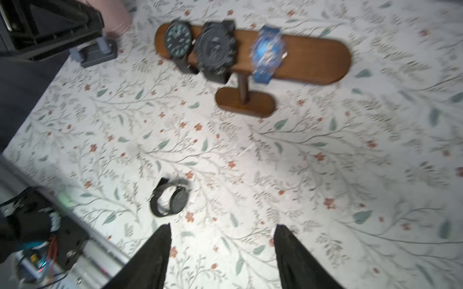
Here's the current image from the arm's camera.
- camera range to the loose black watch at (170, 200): 0.284 meters
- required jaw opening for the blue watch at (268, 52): 0.038 meters
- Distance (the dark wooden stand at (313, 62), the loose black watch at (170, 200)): 0.284 meters
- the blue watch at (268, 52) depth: 0.182 meters
